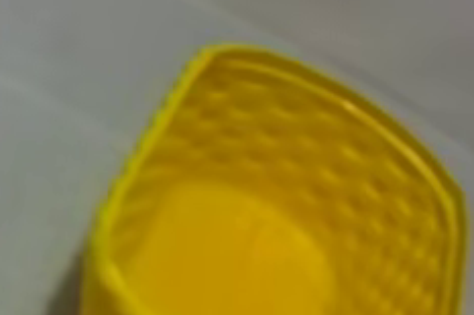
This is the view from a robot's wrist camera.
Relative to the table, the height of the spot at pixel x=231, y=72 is 9.1 centimeters.
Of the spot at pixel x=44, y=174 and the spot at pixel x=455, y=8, the spot at pixel x=455, y=8 is higher.
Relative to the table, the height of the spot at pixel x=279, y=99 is 7.9 centimeters.
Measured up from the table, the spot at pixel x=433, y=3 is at 8.9 centimeters.
